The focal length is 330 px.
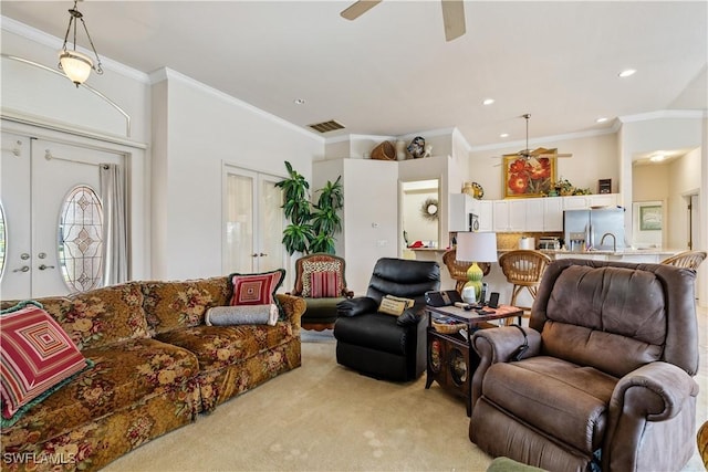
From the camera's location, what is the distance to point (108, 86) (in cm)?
351

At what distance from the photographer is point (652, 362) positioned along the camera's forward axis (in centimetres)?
165

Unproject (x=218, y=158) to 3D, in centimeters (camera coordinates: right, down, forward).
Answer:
(-177, -101, 432)

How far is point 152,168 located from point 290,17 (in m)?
2.34

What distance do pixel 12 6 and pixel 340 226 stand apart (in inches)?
174

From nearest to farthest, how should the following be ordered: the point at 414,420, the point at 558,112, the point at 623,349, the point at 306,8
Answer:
the point at 623,349
the point at 414,420
the point at 306,8
the point at 558,112

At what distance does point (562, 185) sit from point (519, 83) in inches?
120

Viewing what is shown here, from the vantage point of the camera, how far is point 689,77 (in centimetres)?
401

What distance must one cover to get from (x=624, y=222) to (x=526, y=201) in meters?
1.56

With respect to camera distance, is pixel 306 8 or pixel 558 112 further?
pixel 558 112

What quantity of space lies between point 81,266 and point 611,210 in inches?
291

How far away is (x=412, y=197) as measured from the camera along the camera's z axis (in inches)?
329

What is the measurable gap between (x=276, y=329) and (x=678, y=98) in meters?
6.19

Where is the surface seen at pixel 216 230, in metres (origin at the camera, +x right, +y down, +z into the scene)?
(-1.78, -0.07, 4.29)

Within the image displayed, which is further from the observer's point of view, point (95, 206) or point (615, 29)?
point (95, 206)

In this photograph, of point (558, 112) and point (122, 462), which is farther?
point (558, 112)

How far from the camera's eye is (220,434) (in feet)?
6.70

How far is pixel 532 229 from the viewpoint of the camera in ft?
21.0

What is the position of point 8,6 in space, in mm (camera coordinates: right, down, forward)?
(-2788, -1855, 2670)

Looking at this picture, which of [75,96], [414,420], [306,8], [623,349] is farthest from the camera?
[75,96]

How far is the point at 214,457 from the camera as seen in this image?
1.84 metres

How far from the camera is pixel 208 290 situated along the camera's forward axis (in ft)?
9.66

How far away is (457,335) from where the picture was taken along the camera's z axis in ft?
7.93
